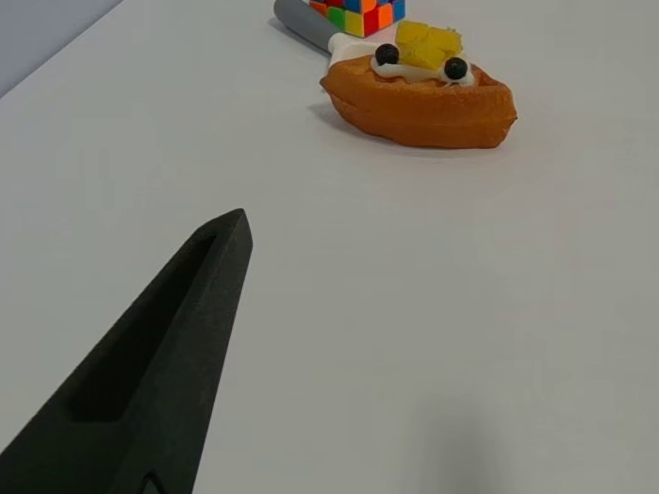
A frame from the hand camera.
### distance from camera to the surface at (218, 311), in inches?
4.2 inches

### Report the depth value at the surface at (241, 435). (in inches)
8.6 inches

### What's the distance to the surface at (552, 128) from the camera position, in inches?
14.0 inches

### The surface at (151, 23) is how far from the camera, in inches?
20.7 inches

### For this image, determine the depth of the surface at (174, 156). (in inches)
14.2 inches

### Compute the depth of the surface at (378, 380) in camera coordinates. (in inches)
9.0 inches

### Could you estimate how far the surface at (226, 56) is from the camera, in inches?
18.3 inches

